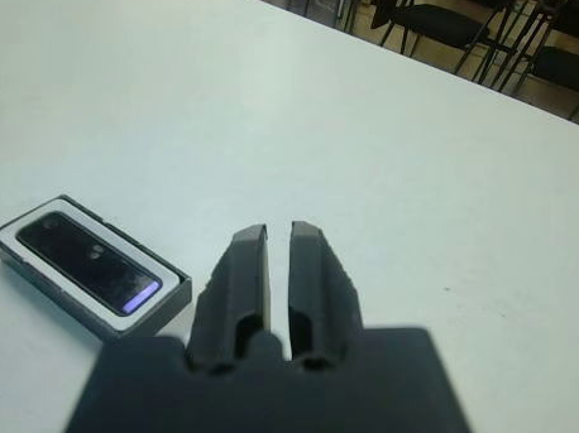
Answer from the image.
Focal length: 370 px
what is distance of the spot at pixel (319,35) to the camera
24.7 inches
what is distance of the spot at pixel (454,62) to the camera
98.3 inches
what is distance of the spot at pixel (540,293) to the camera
11.0 inches
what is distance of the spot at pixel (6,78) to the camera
14.6 inches
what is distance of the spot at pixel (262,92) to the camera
17.6 inches
